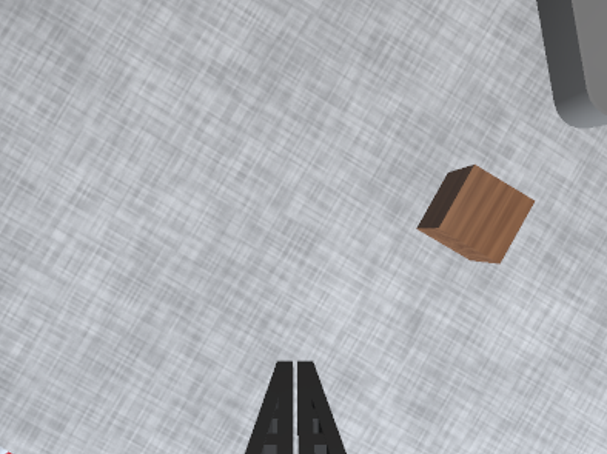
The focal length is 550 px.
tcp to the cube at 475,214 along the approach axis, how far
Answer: Roughly 17.5 cm.
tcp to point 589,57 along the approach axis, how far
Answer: Roughly 25.7 cm.
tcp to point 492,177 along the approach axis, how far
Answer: Roughly 18.4 cm.
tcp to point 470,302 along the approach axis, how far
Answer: Roughly 19.4 cm.
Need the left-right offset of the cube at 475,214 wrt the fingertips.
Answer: Right by 10.3 cm.
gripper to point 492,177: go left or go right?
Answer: Right.
